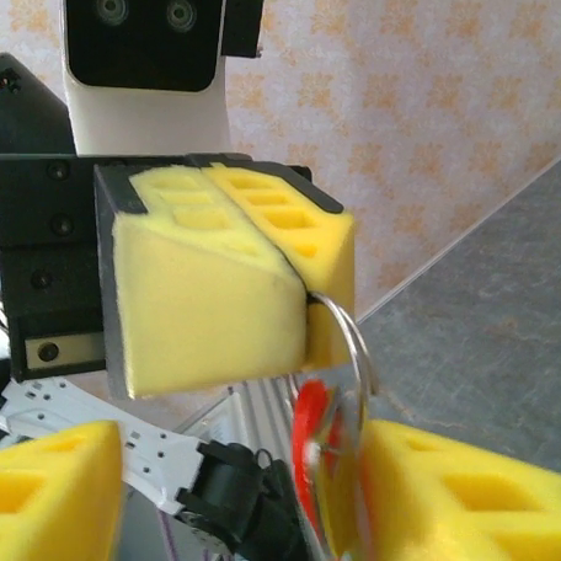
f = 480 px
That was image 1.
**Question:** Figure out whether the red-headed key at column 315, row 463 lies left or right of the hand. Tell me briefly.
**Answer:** Right for the red-headed key at column 315, row 463.

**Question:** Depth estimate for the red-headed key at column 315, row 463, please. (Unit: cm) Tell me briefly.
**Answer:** It's 7.2 centimeters away.

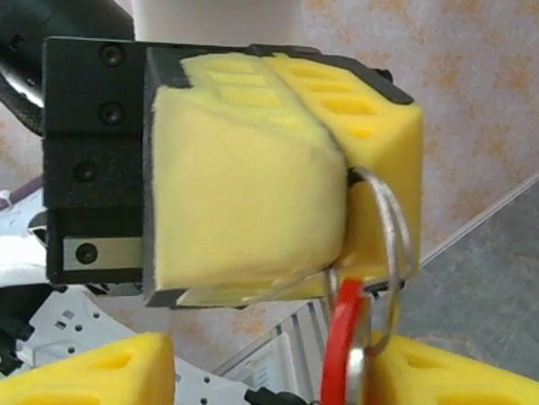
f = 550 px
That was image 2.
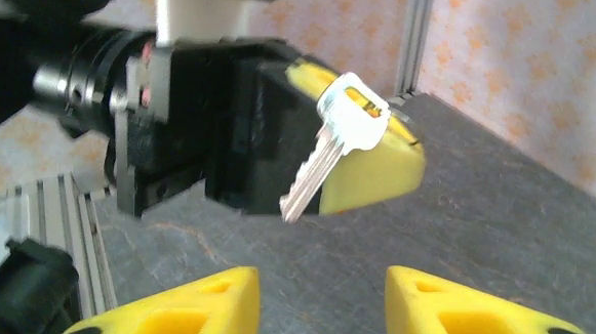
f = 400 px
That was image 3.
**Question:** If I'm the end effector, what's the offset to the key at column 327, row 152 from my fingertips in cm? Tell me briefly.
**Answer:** 0.1 centimeters to the right, 0.8 centimeters up and 5.0 centimeters forward, relative to the hand.

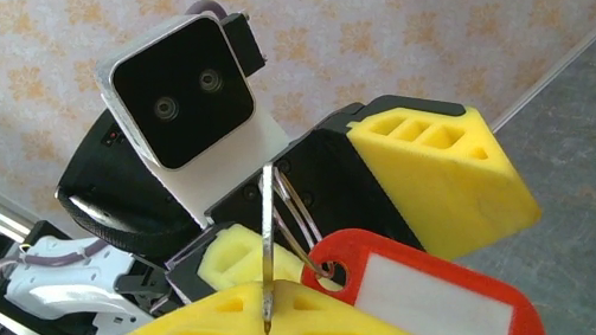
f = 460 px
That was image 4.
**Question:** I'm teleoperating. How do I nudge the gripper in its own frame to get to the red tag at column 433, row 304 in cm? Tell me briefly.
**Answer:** Head 3.3 centimeters to the right, 0.1 centimeters down and 0.1 centimeters forward.

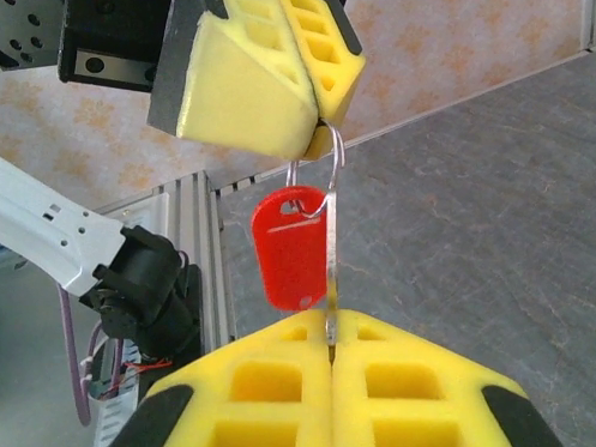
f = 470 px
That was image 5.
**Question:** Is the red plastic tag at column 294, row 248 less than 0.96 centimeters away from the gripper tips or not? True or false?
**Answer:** false

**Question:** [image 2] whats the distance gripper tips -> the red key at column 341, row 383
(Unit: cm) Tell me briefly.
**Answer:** Distance is 2.4 centimeters.

